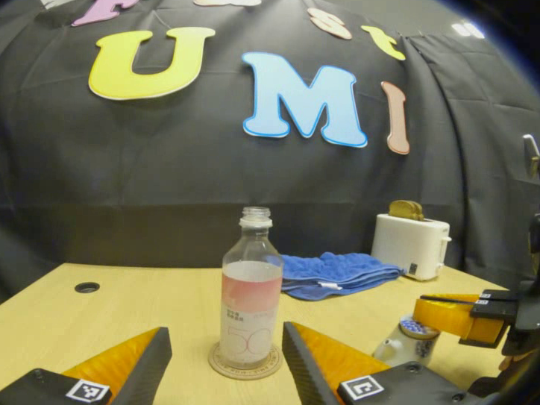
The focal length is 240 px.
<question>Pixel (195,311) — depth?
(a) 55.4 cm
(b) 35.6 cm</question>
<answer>b</answer>
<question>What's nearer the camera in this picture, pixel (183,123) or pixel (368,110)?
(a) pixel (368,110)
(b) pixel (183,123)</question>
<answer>b</answer>
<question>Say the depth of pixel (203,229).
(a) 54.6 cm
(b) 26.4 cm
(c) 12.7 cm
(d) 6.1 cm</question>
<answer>a</answer>
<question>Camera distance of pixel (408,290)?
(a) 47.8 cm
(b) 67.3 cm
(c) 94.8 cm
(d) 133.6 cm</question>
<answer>a</answer>
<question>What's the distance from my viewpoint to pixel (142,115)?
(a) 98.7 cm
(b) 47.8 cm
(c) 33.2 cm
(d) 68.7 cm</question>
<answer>b</answer>
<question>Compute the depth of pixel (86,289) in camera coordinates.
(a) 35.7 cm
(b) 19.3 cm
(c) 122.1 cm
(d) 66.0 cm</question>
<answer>a</answer>
